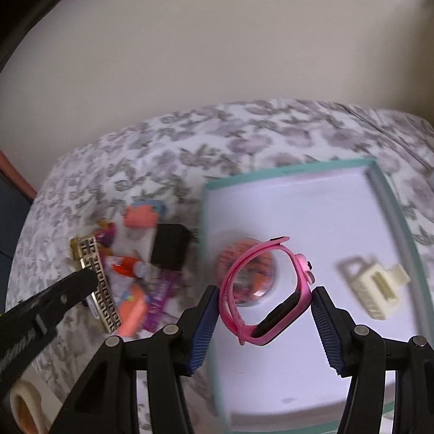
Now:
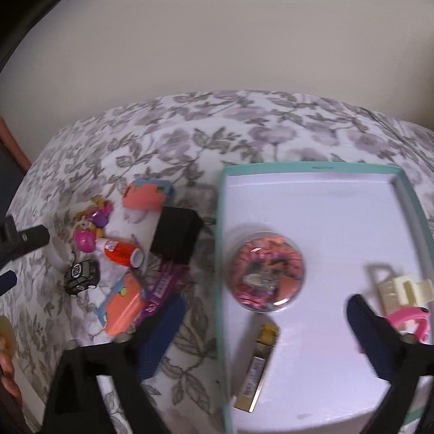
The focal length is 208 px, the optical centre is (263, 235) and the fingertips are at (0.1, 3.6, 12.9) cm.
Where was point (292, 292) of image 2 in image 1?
[265, 287]
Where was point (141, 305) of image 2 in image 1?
[146, 308]
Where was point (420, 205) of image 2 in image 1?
[393, 194]
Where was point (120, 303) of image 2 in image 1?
[128, 308]
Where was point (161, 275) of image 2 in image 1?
[160, 282]
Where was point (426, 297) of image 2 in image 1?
[400, 285]
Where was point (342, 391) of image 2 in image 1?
[323, 377]
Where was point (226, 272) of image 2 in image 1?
[211, 274]
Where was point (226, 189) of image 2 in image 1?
[208, 203]
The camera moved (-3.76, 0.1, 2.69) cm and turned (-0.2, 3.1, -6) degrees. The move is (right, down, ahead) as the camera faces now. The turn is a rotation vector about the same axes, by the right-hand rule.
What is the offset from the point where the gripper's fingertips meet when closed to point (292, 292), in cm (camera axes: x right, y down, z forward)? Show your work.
Match in image 1: (265, 287)
Lens distortion: small
With the camera's turn undone = (265, 287) rotated by (0.2, -3.1, 6) degrees = (248, 286)
Disparity in x = 248 - 292 = -44 px
Pixels from centre = 248 - 263 = -15 px
Depth = (focal length * move right - pixels from centre * move ahead) / disparity = (208 * (-3.76) - (-15) * 2.69) / (-44) = (-782.08 - (-40.35)) / (-44) = -741.73 / (-44) = 16.9 cm
Right of the camera ~ 2.4 cm
Down from the camera ~ 4.8 cm
Offset = (right, down, depth) - fingertips = (2.4, 4.8, 16.9) - (0.1, 3.6, 12.9) = (2.3, 1.2, 4.0) cm
Between the fingers? no
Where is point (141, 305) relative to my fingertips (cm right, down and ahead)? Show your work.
Match in image 1: (146, 308)
Lens distortion: too large to triangulate
Depth ~ 17.2 cm
Right of the camera ~ -12.1 cm
Down from the camera ~ 6.9 cm
Offset = (right, down, depth) - fingertips = (-12.1, 6.9, 17.2) - (0.1, 3.6, 12.9) = (-12.2, 3.3, 4.3) cm
Between the fingers? no
